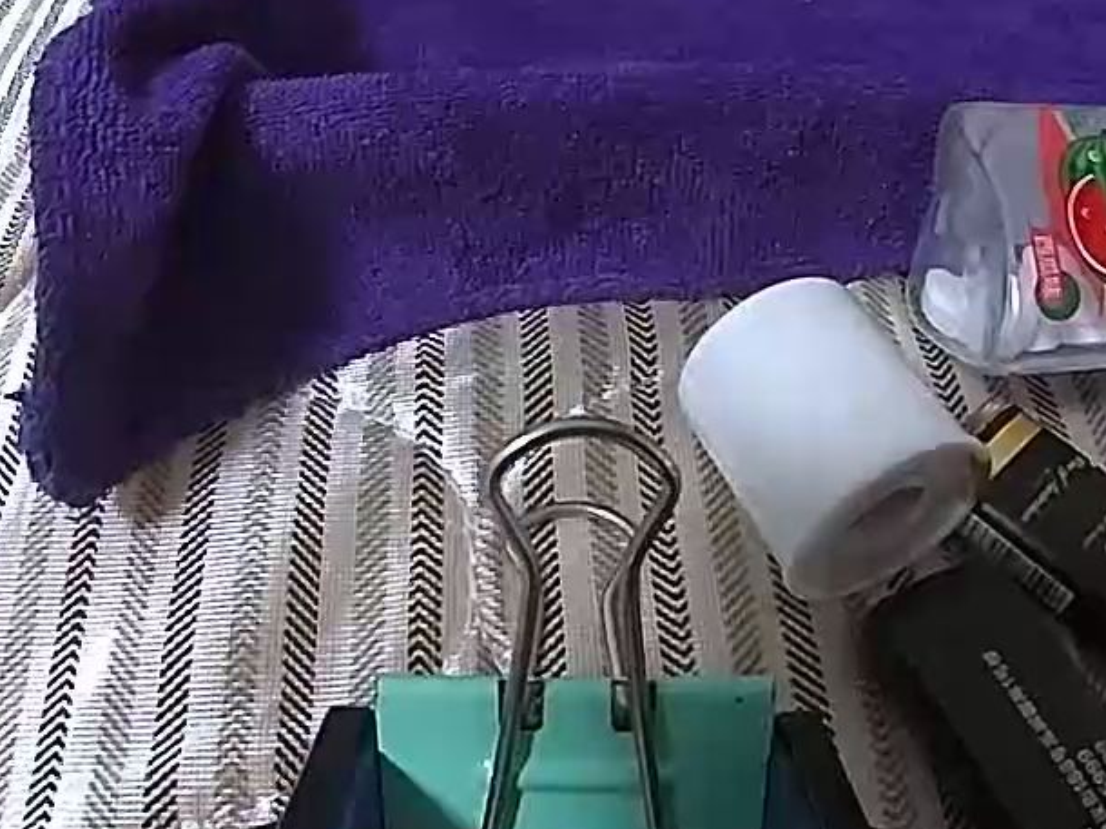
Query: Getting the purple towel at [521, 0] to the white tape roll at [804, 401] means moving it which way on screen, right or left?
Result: right
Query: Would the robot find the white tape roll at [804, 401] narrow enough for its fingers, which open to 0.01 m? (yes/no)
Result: no
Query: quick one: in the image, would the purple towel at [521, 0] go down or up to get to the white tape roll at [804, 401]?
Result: down
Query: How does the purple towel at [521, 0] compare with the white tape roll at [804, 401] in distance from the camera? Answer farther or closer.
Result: farther
